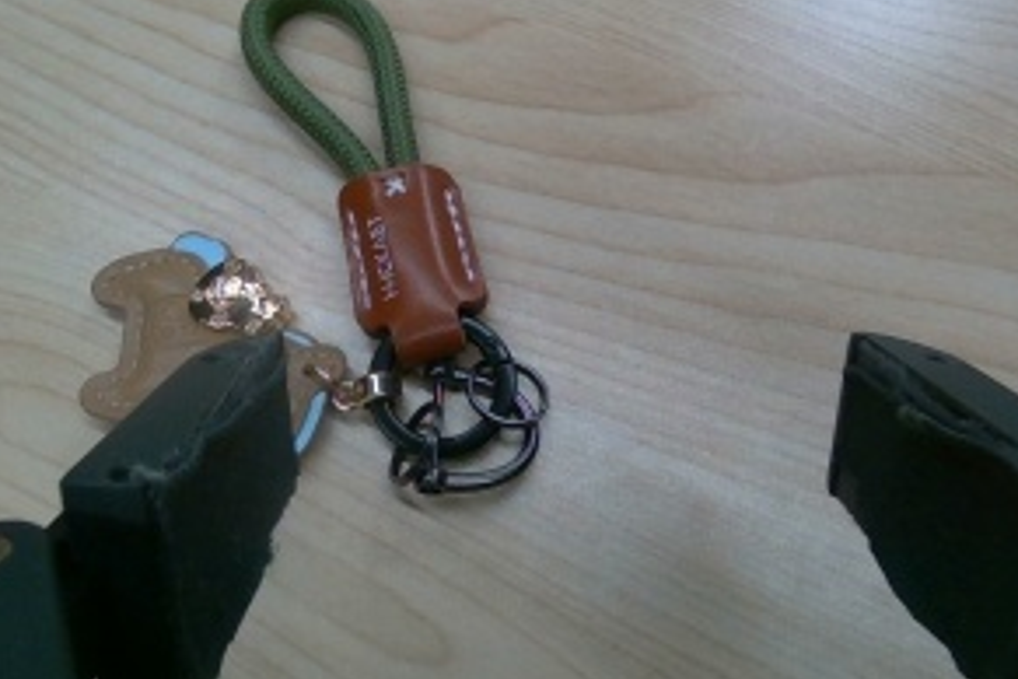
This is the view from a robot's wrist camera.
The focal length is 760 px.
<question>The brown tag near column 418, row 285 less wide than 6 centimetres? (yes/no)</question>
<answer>yes</answer>
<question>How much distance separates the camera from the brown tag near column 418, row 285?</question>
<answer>5.6 inches</answer>
